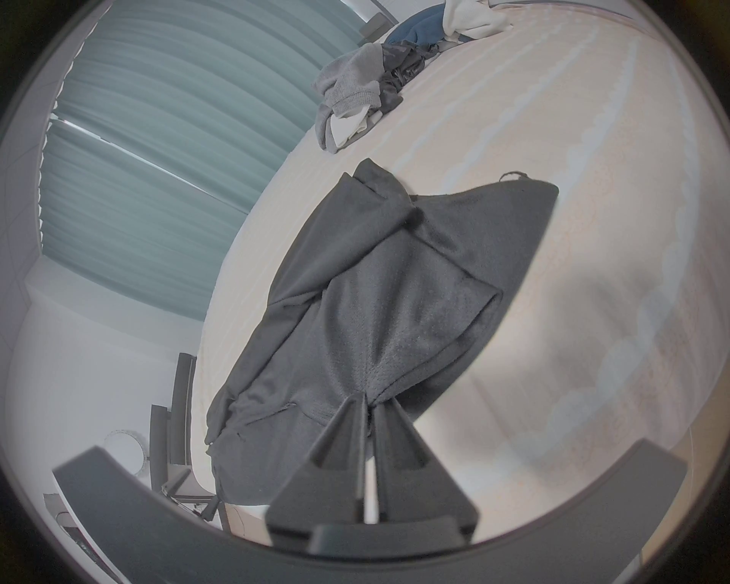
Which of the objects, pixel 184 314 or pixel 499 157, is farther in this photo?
pixel 184 314

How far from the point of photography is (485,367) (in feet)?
0.27

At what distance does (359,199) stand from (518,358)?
0.15 m

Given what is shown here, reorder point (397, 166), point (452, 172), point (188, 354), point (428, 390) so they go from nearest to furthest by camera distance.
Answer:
point (428, 390), point (452, 172), point (397, 166), point (188, 354)

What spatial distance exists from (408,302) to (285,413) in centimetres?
16.4

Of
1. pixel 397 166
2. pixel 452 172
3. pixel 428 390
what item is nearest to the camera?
pixel 428 390

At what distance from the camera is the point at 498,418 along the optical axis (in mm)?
68

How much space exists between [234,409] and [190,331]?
8.600 ft

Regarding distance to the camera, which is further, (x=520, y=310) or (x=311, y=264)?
(x=311, y=264)

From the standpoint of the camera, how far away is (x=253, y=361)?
221mm

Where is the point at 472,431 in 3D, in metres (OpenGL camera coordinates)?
(0.051, -0.065, -0.073)

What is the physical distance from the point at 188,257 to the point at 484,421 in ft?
7.57

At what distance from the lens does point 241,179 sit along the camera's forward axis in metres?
1.23

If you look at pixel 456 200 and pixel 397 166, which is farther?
pixel 397 166

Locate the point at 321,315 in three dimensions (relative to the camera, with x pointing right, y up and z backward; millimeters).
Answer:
(-32, -17, -143)

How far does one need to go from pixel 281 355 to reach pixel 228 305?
1.609ft

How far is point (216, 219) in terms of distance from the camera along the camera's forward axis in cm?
137.3

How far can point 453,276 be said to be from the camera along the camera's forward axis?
10.1cm

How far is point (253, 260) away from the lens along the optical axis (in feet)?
1.58

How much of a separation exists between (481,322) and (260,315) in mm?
315

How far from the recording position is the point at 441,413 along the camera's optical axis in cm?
8.6

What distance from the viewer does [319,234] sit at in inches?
7.01

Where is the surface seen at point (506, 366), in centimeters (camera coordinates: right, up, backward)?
(6.5, -3.4, -7.5)
